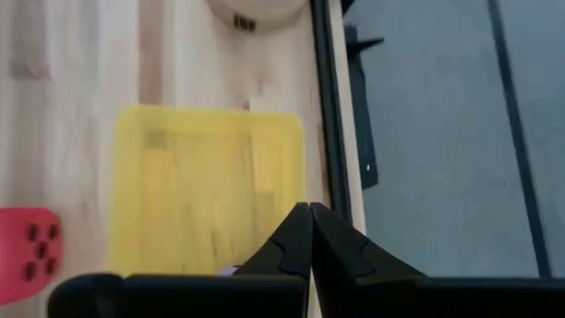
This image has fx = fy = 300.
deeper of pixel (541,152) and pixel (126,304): pixel (541,152)
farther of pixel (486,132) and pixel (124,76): pixel (486,132)
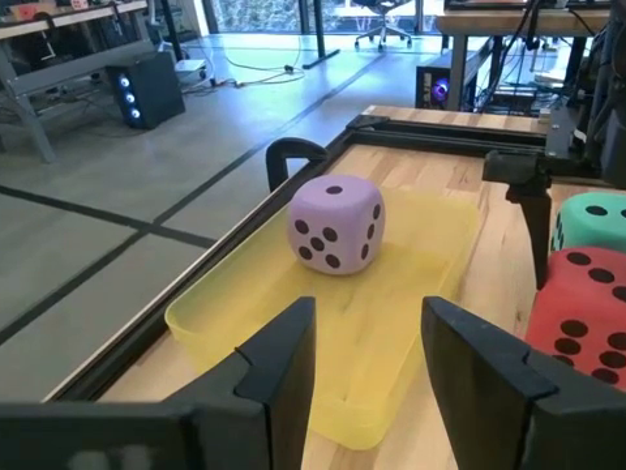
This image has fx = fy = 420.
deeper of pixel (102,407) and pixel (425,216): pixel (425,216)
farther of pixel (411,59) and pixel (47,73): pixel (411,59)
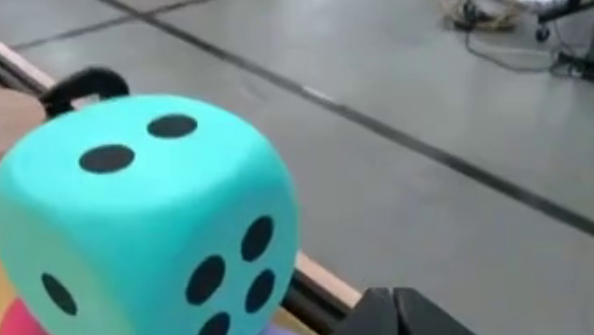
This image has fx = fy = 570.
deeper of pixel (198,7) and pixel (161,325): pixel (198,7)
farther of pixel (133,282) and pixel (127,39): pixel (127,39)
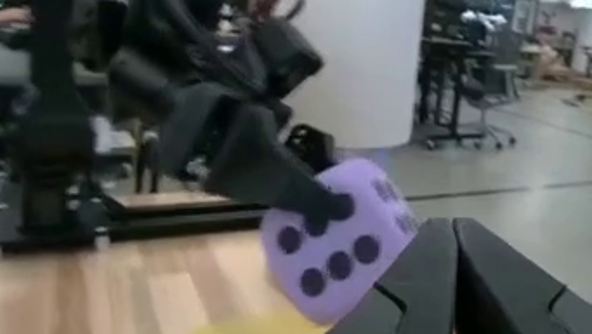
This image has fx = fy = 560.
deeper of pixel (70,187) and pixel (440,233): pixel (70,187)
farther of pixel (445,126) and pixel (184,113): pixel (445,126)
